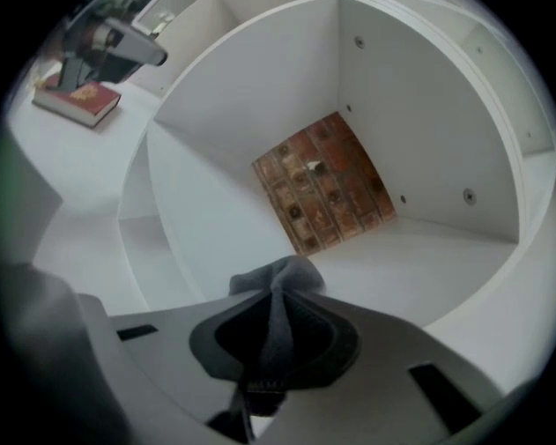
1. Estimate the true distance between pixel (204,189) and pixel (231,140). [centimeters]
11.1 cm
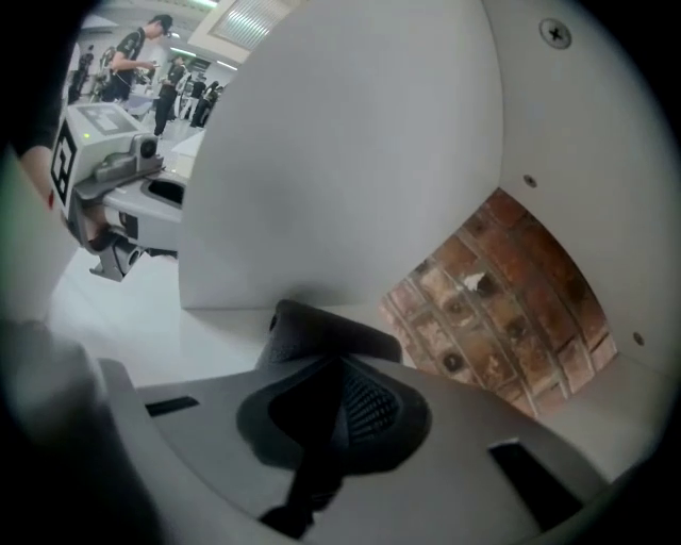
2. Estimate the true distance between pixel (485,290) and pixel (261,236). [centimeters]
29.6 cm
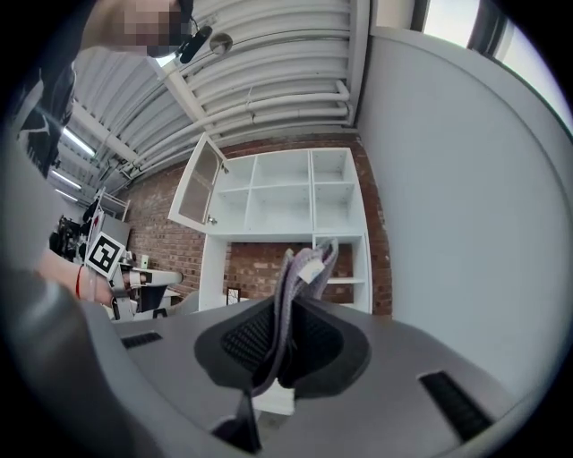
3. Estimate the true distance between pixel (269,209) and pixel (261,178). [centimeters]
26.6 cm
